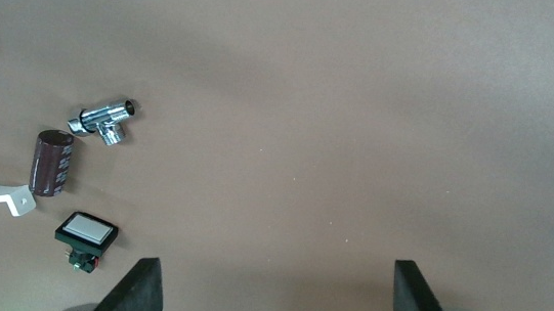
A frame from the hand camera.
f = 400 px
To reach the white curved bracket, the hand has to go left.
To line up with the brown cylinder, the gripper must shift left.
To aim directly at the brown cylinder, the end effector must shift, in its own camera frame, up.
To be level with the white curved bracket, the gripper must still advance nine inches.
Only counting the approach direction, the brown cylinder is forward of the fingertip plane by eight inches.
